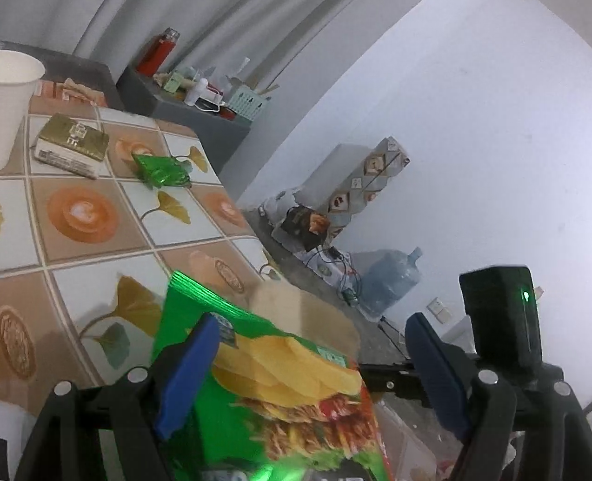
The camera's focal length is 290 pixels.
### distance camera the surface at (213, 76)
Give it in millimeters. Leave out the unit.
1101

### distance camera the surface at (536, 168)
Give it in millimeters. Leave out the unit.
1301

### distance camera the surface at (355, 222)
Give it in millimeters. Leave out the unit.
1791

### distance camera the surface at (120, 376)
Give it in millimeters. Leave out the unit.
128

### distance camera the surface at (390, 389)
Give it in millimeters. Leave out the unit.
169

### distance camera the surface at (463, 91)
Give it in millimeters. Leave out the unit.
1407

